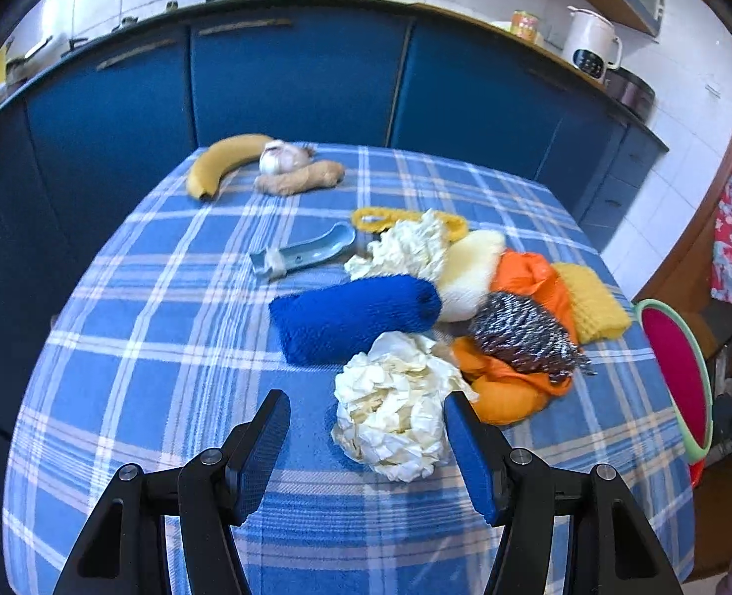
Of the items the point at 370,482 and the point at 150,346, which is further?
the point at 150,346

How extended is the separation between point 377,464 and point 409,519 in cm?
4.2

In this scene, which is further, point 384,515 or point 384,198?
point 384,198

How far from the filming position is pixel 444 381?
120 millimetres

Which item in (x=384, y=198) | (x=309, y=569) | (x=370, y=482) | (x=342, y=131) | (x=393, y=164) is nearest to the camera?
(x=309, y=569)

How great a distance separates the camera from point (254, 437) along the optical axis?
81 millimetres

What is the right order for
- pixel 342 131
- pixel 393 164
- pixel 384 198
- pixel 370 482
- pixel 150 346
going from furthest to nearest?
pixel 342 131
pixel 393 164
pixel 384 198
pixel 150 346
pixel 370 482

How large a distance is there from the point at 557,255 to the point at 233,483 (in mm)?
335

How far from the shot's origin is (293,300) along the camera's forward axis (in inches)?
6.13

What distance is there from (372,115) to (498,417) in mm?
569

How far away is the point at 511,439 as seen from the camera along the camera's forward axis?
0.480ft

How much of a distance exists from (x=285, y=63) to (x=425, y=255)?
47.2 cm

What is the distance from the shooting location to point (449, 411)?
105 millimetres

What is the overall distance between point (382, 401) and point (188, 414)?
0.350ft

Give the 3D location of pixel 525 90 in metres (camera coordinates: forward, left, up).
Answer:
(0.522, -0.367, 0.490)

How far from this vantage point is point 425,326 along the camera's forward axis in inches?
5.37

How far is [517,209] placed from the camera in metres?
0.328

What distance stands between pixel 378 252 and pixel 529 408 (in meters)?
0.123

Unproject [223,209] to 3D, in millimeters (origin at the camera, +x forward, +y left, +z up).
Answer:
(259, 135, 84)

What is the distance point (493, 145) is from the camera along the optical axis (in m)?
0.632

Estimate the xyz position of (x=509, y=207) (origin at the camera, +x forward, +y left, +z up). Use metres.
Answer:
(0.327, -0.170, 0.110)

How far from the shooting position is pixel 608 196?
34.73 inches
